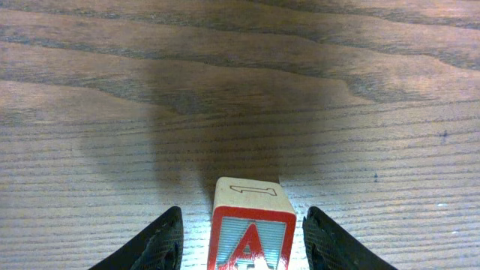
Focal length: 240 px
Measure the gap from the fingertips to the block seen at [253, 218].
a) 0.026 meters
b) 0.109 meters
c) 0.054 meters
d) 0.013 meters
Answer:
d) 0.013 meters
